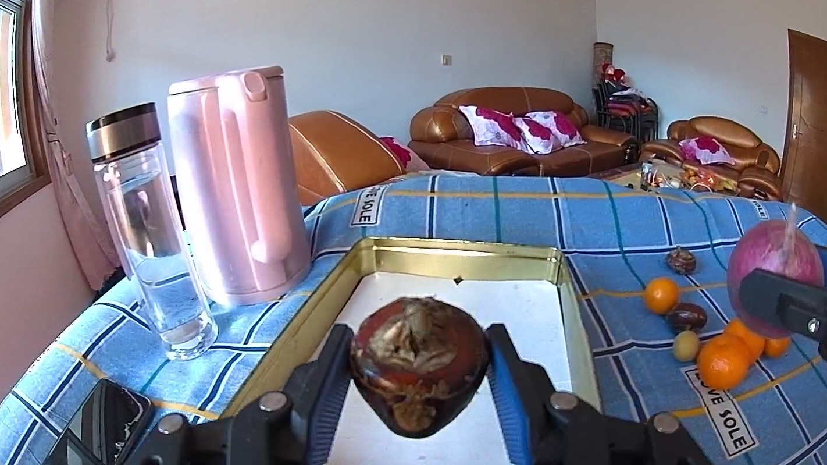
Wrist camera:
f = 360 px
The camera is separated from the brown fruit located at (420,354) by 10 centimeters.
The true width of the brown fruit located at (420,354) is 4 centimeters.
